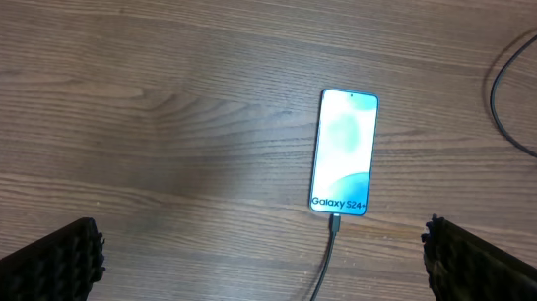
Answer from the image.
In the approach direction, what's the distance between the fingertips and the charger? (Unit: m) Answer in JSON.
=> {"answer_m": 0.240}
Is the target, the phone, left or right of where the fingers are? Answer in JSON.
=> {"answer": "right"}
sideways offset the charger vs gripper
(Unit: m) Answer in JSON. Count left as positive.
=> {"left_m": -0.102}
